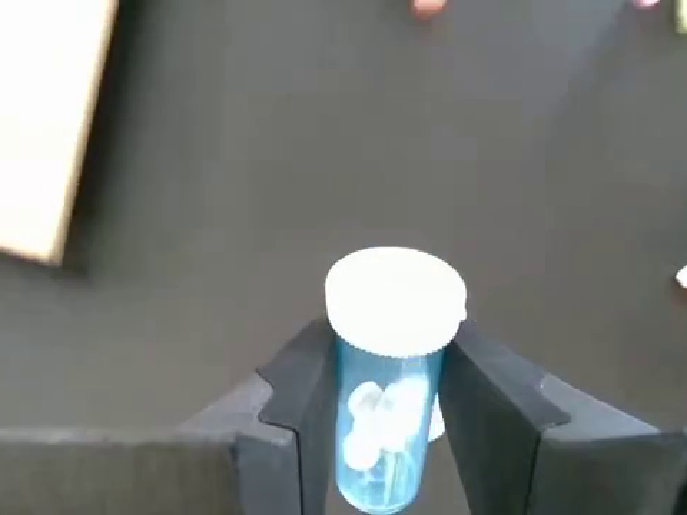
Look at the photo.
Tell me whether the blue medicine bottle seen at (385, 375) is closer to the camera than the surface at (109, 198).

Yes.

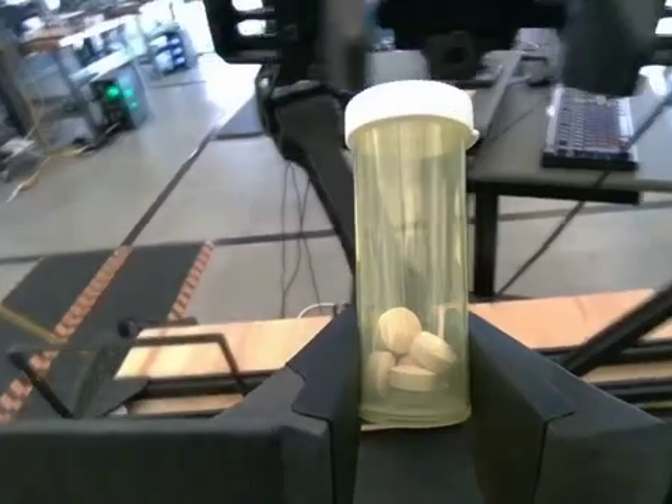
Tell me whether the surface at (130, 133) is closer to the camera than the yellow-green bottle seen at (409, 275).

No.

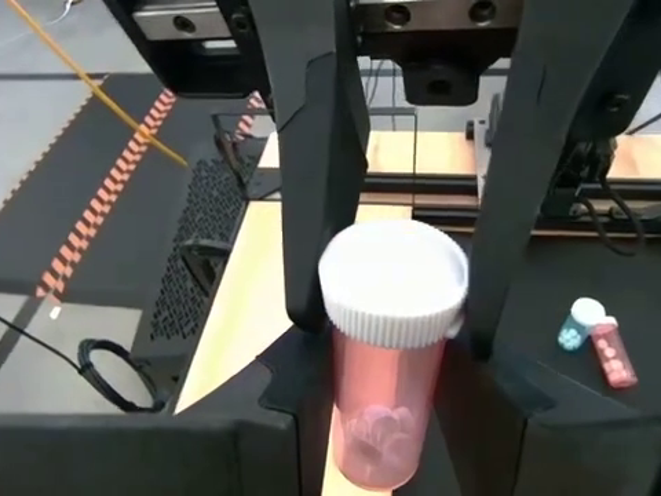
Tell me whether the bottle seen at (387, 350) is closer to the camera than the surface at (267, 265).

Yes.

